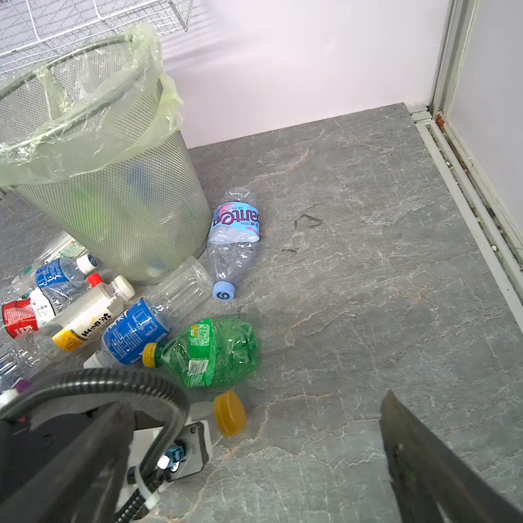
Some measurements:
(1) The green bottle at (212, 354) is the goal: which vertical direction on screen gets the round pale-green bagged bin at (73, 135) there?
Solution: down
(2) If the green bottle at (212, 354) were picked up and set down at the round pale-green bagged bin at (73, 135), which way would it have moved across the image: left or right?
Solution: left
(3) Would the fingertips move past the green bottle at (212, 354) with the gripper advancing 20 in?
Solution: yes
